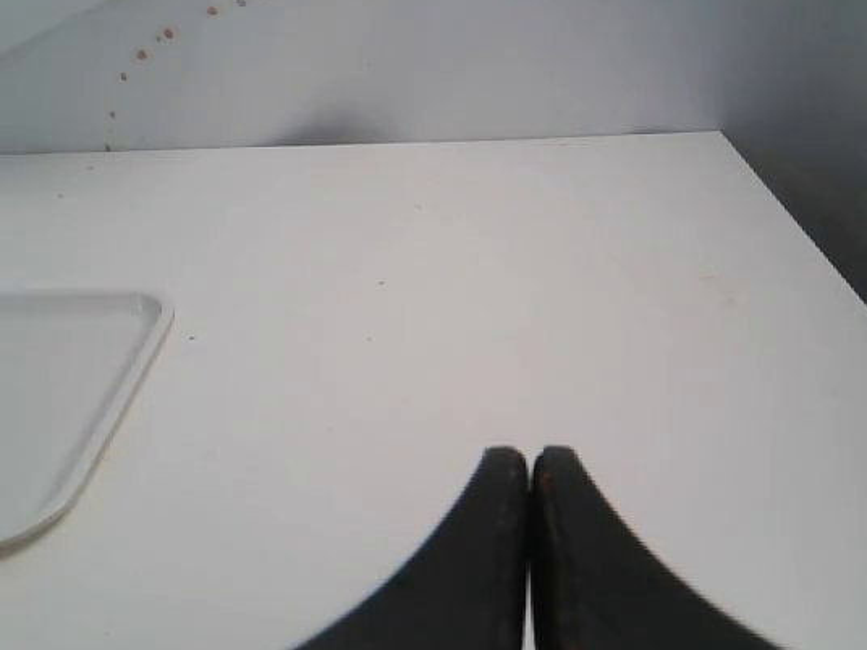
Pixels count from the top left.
Looking at the image, does the tray at [76, 348] sit to the right of the end effector? Return a boolean. false
Tool tip moves 72 cm along its heading. Still short of the tray at [76, 348] afterwards? Return a boolean. false
